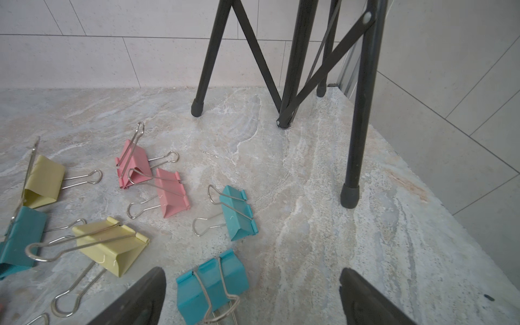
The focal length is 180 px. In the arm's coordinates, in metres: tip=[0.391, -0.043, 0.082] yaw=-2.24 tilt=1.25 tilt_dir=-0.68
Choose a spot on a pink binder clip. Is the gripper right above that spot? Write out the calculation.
Pink binder clip: pixel (172, 195)
Going straight down, the gripper lands at: (250, 308)
Error right in the image ≈ -0.082 m
Error up in the image ≈ 0.087 m
Image right, in the arm's axes = (cos(yaw), sin(yaw)) = (cos(-2.24), sin(-2.24)) = (-0.620, -0.784)
Image up, in the arm's axes = (-sin(yaw), cos(yaw)) = (0.784, -0.620)
Move = error right · image right + error up · image up = -0.082 · (-0.620, -0.784) + 0.087 · (0.784, -0.620) = (0.119, 0.010) m
New position = tip + move = (0.391, -0.043) + (0.119, 0.010) = (0.510, -0.033) m
Distance to move = √(0.119² + 0.010²) = 0.119 m
Lined up (within 0.02 m)? 0.119 ≥ 0.02, so no
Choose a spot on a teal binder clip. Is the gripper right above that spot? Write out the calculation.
Teal binder clip: pixel (212, 286)
Going straight down, the gripper lands at: (250, 308)
Error right in the image ≈ -0.028 m
Error up in the image ≈ 0.008 m
Image right, in the arm's axes = (cos(yaw), sin(yaw)) = (cos(-2.24), sin(-2.24)) = (-0.620, -0.784)
Image up, in the arm's axes = (-sin(yaw), cos(yaw)) = (0.784, -0.620)
Move = error right · image right + error up · image up = -0.028 · (-0.620, -0.784) + 0.008 · (0.784, -0.620) = (0.024, 0.017) m
New position = tip + move = (0.391, -0.043) + (0.024, 0.017) = (0.415, -0.026) m
Distance to move = √(0.024² + 0.017²) = 0.029 m
Lined up (within 0.02 m)? 0.029 ≥ 0.02, so no
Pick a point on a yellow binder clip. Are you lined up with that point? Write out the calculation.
Yellow binder clip: pixel (42, 187)
Going straight down, the gripper lands at: (250, 308)
Error right in the image ≈ -0.213 m
Error up in the image ≈ 0.089 m
Image right, in the arm's axes = (cos(yaw), sin(yaw)) = (cos(-2.24), sin(-2.24)) = (-0.620, -0.784)
Image up, in the arm's axes = (-sin(yaw), cos(yaw)) = (0.784, -0.620)
Move = error right · image right + error up · image up = -0.213 · (-0.620, -0.784) + 0.089 · (0.784, -0.620) = (0.202, 0.112) m
New position = tip + move = (0.391, -0.043) + (0.202, 0.112) = (0.593, 0.069) m
Distance to move = √(0.202² + 0.112²) = 0.231 m
Lined up (within 0.02 m)? 0.231 ≥ 0.02, so no
